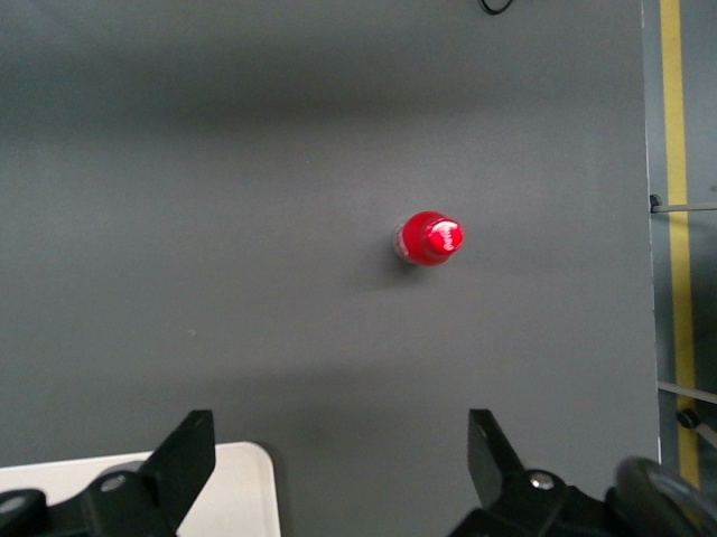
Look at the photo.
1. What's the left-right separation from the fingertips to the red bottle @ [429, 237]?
Right 2.5 in.
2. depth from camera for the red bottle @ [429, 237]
Approximately 14.2 in.
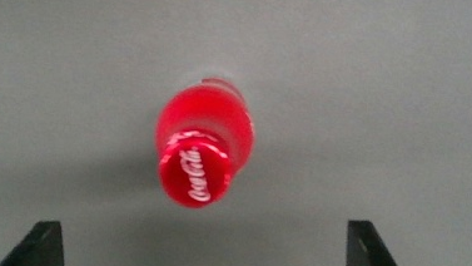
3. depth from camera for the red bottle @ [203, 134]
Approximately 6.5 in.
